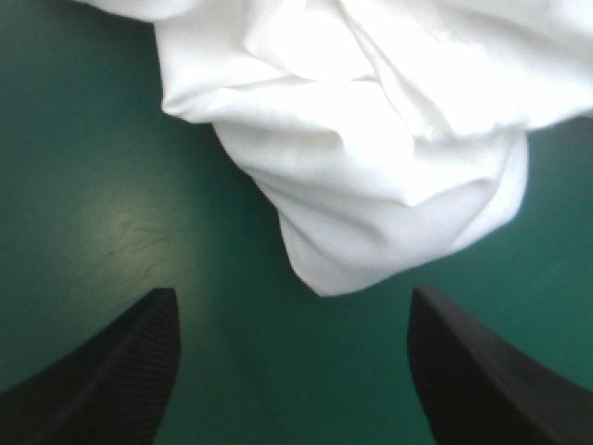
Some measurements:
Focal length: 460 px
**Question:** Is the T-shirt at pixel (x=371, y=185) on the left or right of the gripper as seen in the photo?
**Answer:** To center on the T-shirt at pixel (x=371, y=185), the arm must translate right.

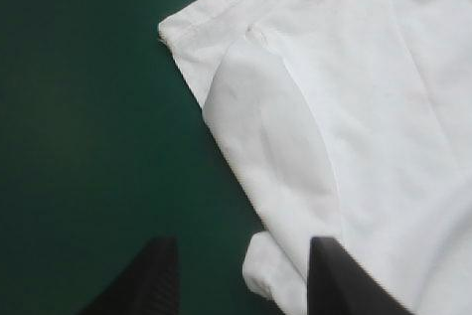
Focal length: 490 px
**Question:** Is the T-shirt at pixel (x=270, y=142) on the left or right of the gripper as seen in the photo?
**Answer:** To center on the T-shirt at pixel (x=270, y=142), the arm must translate right.

